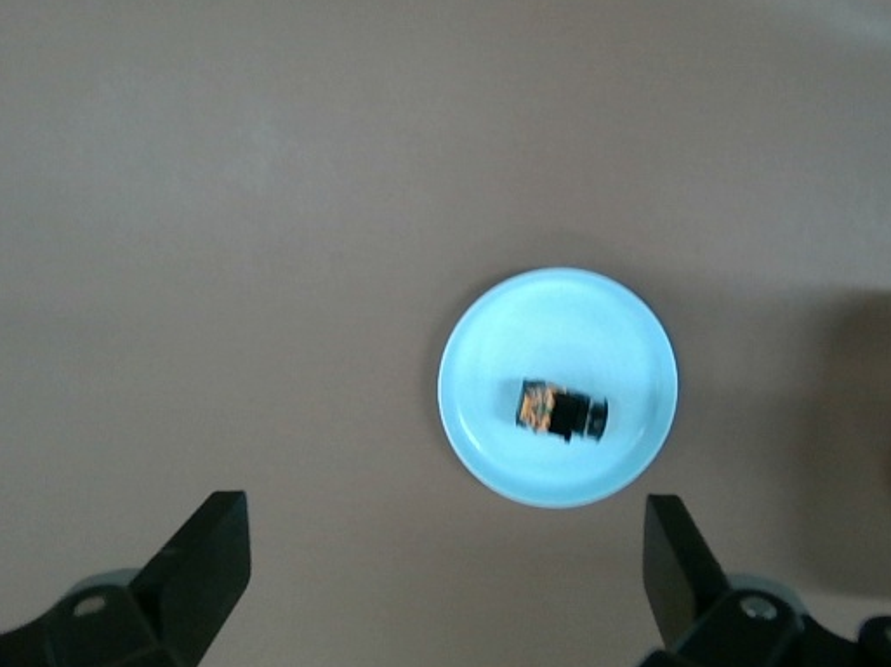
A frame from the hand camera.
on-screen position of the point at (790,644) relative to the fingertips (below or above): Below.
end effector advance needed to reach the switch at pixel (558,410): 340 millimetres.
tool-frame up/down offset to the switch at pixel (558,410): Down by 69 millimetres.
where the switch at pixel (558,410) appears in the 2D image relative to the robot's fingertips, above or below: Above.
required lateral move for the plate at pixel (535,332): Right.
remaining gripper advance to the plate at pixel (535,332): 369 millimetres.
